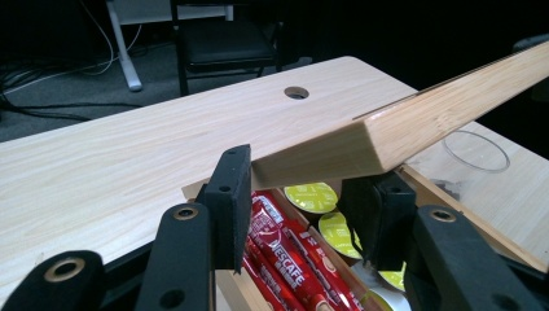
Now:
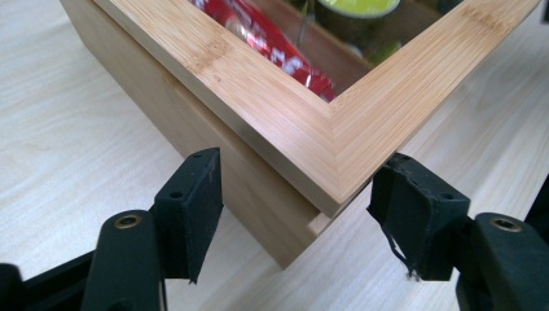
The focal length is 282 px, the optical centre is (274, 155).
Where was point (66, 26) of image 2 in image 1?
hidden
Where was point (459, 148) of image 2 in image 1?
out of view
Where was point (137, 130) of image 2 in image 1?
out of view
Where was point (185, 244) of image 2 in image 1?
on the gripper
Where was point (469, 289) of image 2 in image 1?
on the gripper
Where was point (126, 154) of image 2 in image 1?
out of view
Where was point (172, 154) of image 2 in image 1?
out of view
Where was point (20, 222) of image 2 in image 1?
out of view
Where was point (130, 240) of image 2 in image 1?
on the gripper
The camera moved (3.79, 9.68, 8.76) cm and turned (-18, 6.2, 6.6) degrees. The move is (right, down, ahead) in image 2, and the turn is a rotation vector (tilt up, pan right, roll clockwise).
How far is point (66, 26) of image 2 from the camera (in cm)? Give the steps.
In image 1: hidden, so can't triangulate
Depth ≈ 23.1 cm
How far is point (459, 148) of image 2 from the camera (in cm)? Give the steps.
In image 1: out of view, so can't triangulate
Depth ≈ 21.1 cm
